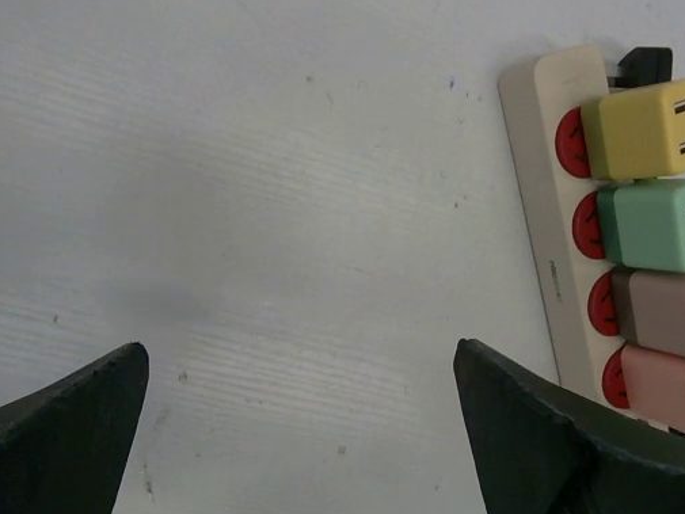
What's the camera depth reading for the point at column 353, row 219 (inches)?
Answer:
It's roughly 10.5 in from the lens.
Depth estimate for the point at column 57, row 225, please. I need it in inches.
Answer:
It's 8.8 in away.
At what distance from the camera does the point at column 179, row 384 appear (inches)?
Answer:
I'd estimate 9.7 in.
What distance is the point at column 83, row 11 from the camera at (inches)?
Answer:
Estimated at 8.6 in.
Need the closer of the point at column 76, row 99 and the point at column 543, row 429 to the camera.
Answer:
The point at column 543, row 429 is closer.
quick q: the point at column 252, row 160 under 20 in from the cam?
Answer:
yes
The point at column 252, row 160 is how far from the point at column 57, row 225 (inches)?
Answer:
It comes to 3.5 in.
